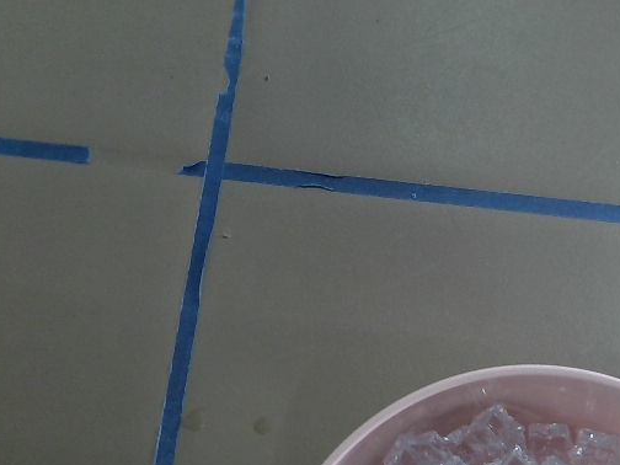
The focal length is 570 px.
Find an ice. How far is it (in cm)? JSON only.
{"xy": [548, 439], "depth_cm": 26.6}
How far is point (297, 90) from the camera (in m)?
0.33
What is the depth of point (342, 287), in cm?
31.5
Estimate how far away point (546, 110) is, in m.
0.33
